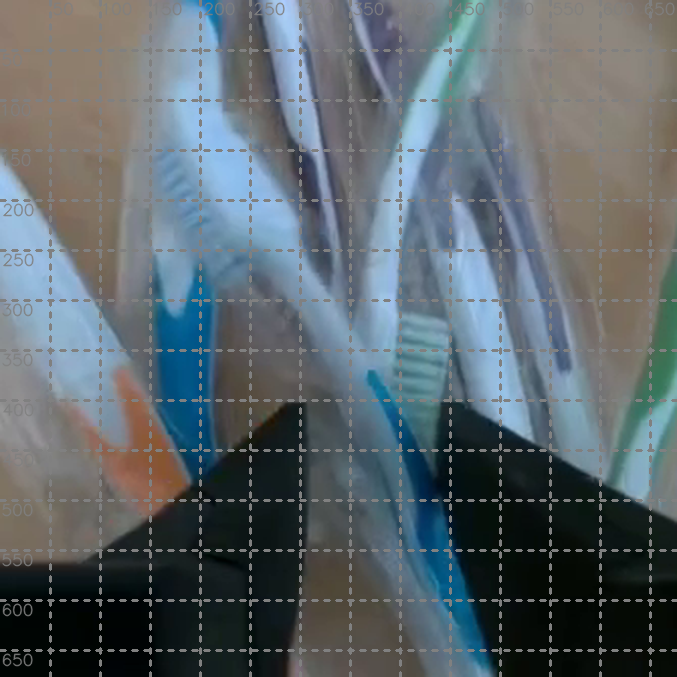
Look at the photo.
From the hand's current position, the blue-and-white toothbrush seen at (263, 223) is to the left.
